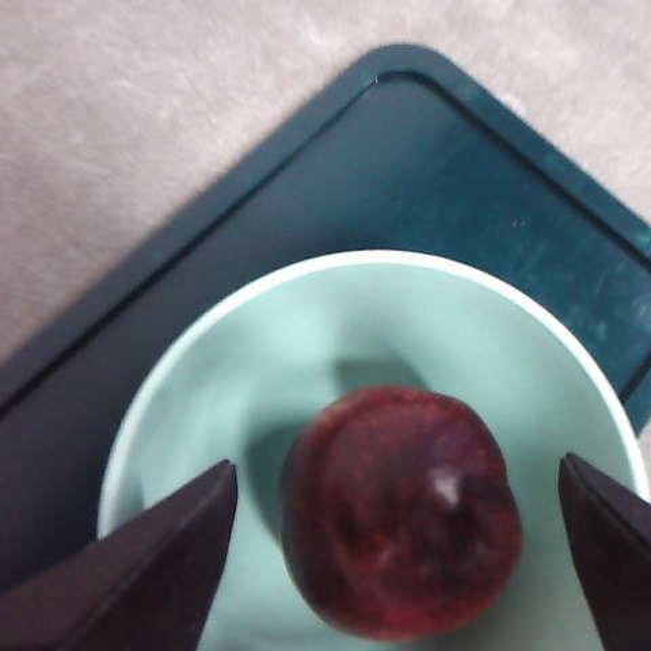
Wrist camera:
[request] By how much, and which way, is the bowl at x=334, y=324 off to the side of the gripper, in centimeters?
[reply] left: 2.0 centimeters
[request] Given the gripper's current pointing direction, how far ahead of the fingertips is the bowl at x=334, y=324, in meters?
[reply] 0.058 meters
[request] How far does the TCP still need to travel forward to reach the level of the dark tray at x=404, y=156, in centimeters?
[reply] 12.9 centimeters
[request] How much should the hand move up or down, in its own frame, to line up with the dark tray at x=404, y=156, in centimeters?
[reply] up: 5.0 centimeters
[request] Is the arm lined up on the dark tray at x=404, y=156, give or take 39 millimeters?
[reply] no
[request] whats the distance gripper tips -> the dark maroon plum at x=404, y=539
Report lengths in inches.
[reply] 0.7 inches
